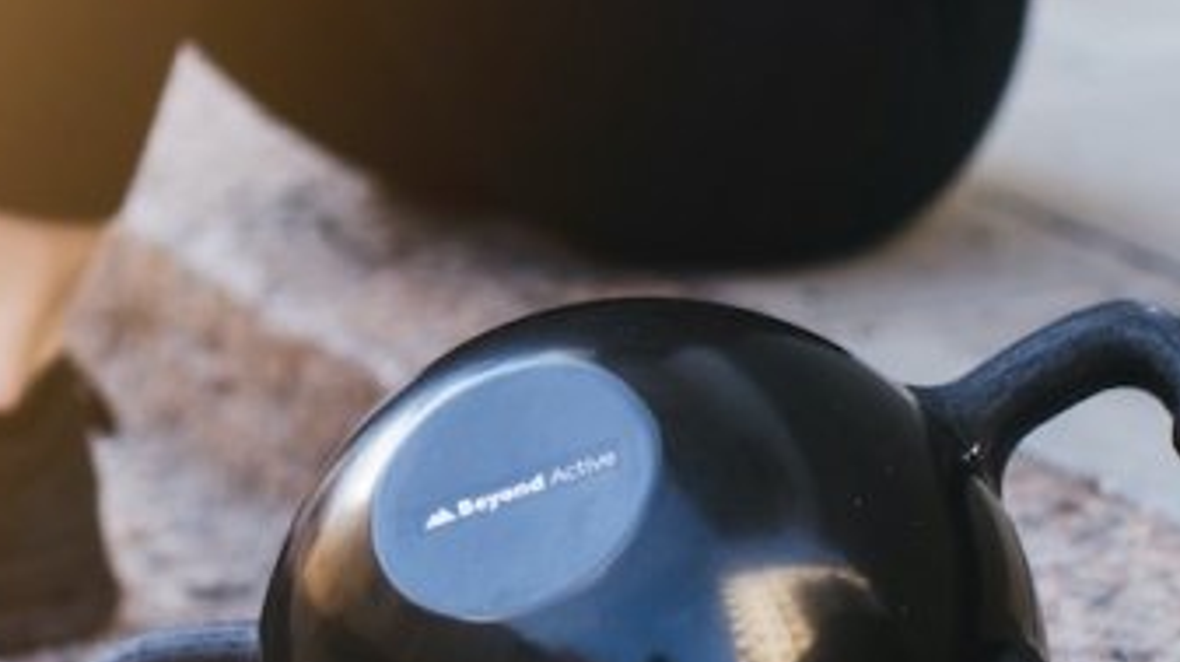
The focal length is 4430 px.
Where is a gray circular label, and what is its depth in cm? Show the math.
Pixel: (516, 488)
Endpoints: (390, 579), (639, 397)
Apparent span = √((639 − 390)² + (579 − 397)²) = 308 px
Real span ≈ 8.5 cm
Depth = focal length × real span ÷ apparent span = 4430 × 8.5 ÷ 308 = 122.3 cm
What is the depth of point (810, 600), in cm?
121.4
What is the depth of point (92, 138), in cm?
152.5
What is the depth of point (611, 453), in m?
1.224
